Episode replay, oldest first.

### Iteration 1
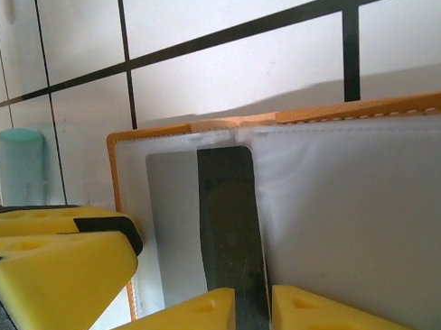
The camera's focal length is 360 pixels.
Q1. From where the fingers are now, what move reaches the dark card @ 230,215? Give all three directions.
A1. 7 mm left, 19 mm up and 14 mm forward in the gripper frame.


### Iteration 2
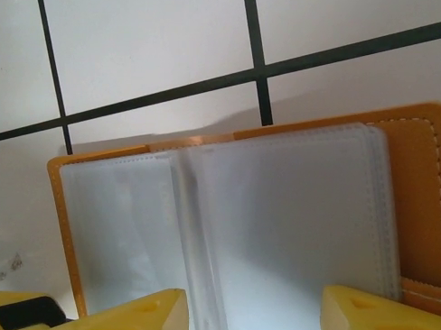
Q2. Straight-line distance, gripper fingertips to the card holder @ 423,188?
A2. I estimate 52 mm.

